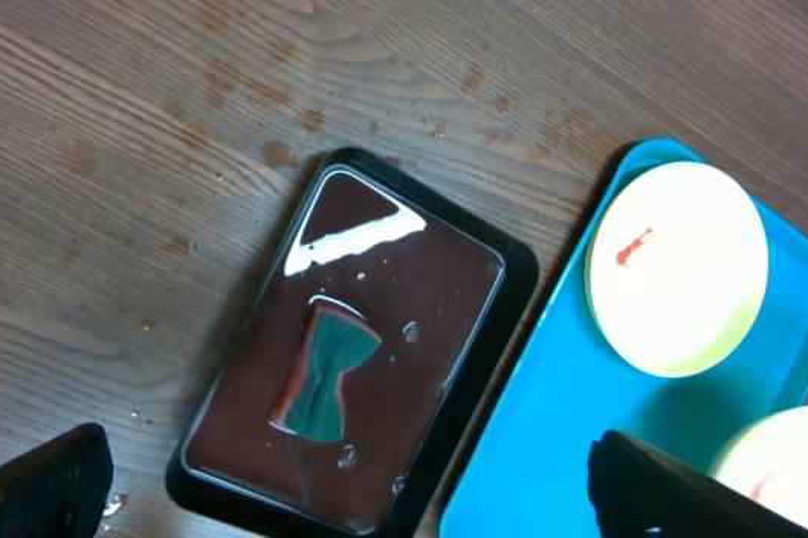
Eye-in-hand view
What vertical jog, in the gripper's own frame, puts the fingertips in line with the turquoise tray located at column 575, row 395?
Down by 21.3 cm.

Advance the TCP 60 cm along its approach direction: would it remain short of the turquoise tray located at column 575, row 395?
Nope.

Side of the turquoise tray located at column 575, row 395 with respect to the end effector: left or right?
Right.

